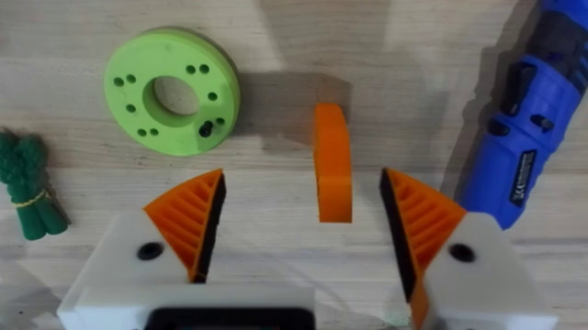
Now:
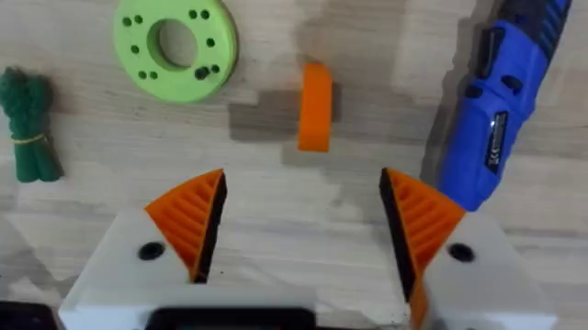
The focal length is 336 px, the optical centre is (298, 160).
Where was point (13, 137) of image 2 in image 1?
[13, 200]
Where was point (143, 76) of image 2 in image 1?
[143, 134]
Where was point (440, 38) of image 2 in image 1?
[462, 68]
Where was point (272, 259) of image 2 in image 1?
[290, 281]
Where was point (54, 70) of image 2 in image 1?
[45, 127]
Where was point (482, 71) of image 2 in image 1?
[510, 110]
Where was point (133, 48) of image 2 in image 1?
[129, 107]
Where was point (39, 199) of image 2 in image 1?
[50, 246]
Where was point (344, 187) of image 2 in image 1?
[359, 215]
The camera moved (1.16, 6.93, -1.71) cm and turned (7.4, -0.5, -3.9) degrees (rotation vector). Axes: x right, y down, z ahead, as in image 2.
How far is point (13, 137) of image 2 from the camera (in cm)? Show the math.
Match in image 1: (13, 200)
Lens distortion: small
Corrected for the turn = (13, 200) rotated by (-7.4, 0.5, 3.9) degrees = (9, 225)
Parallax in y = 225 - 137 = 88 px
Pixels from centre = 225 - 160 = 65 px
Depth = (focal length * move down - pixels from centre * move ahead) / parallax = (336 * 6.93 - 65 * (-1.71)) / 88 = (2328.48 - (-111.15)) / 88 = 2439.63 / 88 = 27.7 cm
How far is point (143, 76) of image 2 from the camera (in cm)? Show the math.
Match in image 1: (143, 134)
Lens distortion: small
Corrected for the turn = (143, 134) rotated by (-7.4, 0.5, 3.9) degrees = (148, 167)
Parallax in y = 167 - 76 = 91 px
Pixels from centre = 167 - 160 = 7 px
Depth = (focal length * move down - pixels from centre * move ahead) / parallax = (336 * 6.93 - 7 * (-1.71)) / 91 = (2328.48 - (-11.97)) / 91 = 2340.45 / 91 = 25.7 cm
